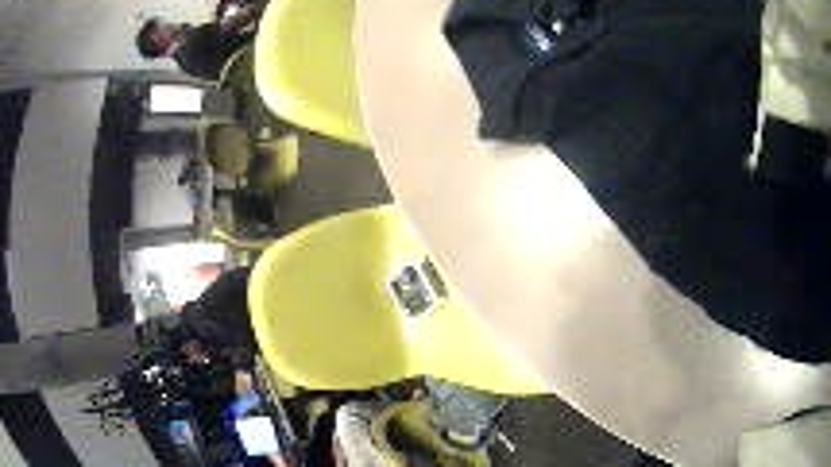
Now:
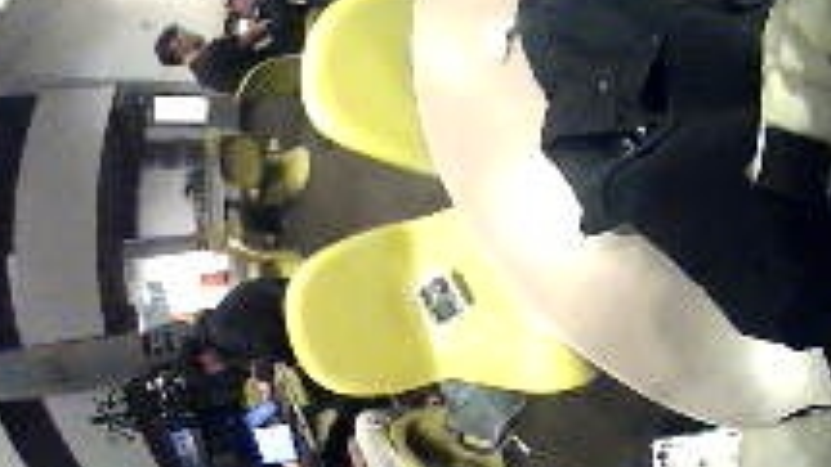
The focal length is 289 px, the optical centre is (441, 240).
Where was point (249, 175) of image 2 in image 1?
[237, 164]
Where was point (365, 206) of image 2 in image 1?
[351, 194]
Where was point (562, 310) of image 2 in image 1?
[506, 310]
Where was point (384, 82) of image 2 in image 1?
[339, 53]
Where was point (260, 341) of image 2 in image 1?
[241, 331]
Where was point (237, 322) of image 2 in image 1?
[217, 312]
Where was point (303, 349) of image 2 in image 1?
[267, 341]
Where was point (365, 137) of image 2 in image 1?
[311, 109]
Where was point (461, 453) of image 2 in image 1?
[445, 449]
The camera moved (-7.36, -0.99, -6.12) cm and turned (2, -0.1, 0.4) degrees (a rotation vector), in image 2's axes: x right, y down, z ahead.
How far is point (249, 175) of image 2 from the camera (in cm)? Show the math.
Same point in image 1: (237, 164)
Lens distortion: too large to triangulate
Estimated depth ≈ 204.6 cm
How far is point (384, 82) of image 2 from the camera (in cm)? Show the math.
Same point in image 1: (339, 53)
Lens distortion: too large to triangulate
Estimated depth ≈ 52.6 cm
